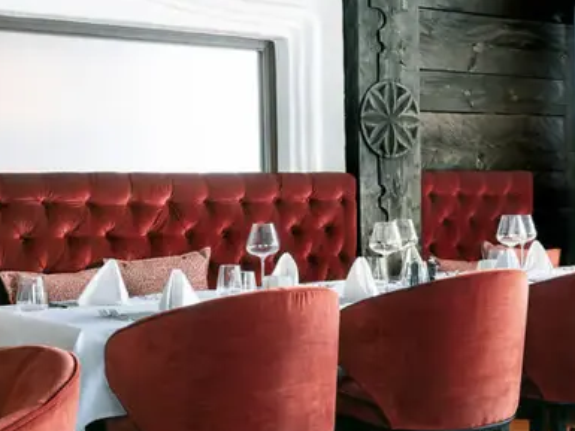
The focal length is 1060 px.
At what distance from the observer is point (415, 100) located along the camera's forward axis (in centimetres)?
563

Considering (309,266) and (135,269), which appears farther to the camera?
(309,266)

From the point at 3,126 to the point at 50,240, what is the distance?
1.78ft

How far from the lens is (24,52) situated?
15.1ft

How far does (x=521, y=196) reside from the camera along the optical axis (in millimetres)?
6106

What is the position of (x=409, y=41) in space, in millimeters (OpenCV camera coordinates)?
(652, -930, 5602)

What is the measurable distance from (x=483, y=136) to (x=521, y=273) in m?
3.15

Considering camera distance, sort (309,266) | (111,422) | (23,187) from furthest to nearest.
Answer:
(309,266)
(23,187)
(111,422)

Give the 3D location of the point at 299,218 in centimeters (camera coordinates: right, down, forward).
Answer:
(6, 1, 515)

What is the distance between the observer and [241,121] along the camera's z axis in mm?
5220

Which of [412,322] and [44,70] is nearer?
[412,322]

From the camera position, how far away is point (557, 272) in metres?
4.30

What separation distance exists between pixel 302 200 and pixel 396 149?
69cm

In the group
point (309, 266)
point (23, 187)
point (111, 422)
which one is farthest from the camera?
point (309, 266)

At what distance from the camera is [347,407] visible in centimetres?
323

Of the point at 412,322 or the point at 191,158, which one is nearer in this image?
the point at 412,322

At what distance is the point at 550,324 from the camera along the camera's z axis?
3.47 meters

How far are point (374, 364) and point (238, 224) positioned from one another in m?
1.95

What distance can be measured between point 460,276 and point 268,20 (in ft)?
8.35

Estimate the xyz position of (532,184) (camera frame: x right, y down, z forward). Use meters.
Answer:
(1.45, -0.19, 6.20)

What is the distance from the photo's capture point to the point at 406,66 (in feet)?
18.4

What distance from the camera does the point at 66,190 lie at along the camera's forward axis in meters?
4.45

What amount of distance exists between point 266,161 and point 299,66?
1.68 ft
